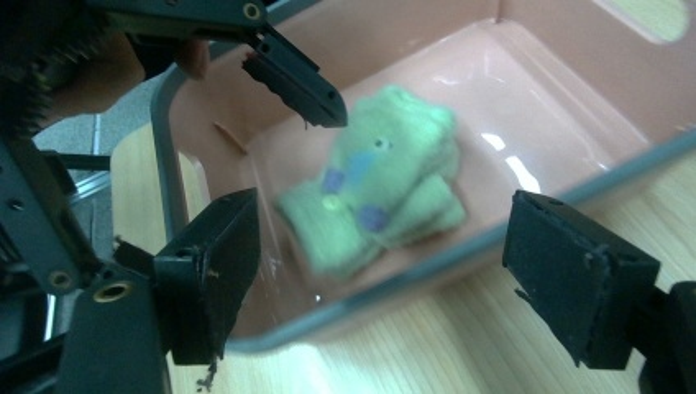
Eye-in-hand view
Input: Hey, which is nearer the camera, pixel (297,251) or the green glove near (373,201)?
A: the green glove near (373,201)
B: pixel (297,251)
Output: A
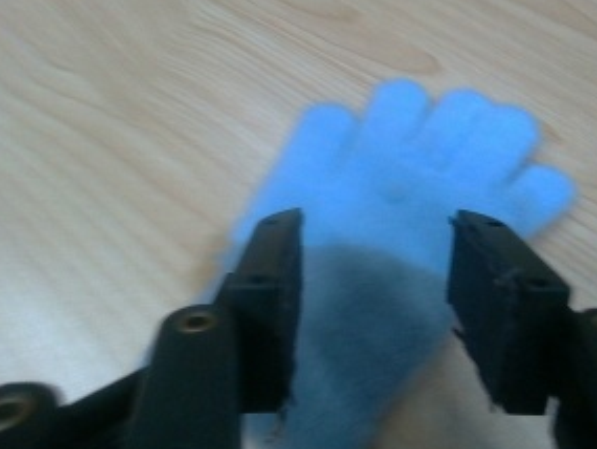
Input: Hey, which is nearer the camera, the blue glove near (413,177) or pixel (275,141)?
A: pixel (275,141)
B: the blue glove near (413,177)
Output: B
